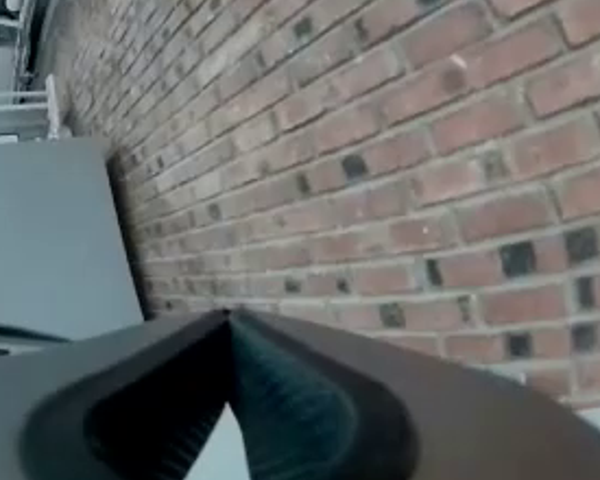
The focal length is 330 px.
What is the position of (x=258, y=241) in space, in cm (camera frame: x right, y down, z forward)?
(-8.3, 0.3, 67.0)

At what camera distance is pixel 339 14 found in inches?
16.51

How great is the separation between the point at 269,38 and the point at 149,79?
0.459m

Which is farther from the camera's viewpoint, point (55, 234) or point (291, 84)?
point (55, 234)

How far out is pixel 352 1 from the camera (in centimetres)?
40.1

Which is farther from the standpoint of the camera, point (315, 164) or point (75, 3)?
point (75, 3)

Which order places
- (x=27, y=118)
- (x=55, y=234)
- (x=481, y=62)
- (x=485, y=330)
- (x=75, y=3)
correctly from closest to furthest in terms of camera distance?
(x=481, y=62)
(x=485, y=330)
(x=55, y=234)
(x=75, y=3)
(x=27, y=118)

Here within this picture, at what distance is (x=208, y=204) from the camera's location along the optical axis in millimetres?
739

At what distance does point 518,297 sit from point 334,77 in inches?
15.68

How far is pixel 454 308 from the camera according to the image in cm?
46.9

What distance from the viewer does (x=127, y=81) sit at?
84.6 centimetres

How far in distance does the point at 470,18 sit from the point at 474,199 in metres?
0.225

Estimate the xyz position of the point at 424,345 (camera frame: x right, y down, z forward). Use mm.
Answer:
(189, 164, 513)

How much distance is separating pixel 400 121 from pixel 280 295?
1.326 ft

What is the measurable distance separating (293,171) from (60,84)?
1628mm

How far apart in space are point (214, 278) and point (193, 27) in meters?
0.606

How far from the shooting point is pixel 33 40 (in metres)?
1.537

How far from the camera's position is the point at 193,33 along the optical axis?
2.008 ft

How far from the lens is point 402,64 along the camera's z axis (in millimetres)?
400

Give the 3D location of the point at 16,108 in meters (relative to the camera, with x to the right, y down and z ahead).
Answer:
(-1.294, -0.538, 1.069)

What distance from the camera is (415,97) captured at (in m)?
0.407

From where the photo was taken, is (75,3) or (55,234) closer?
(55,234)

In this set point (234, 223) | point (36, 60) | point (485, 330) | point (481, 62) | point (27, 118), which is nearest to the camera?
point (481, 62)
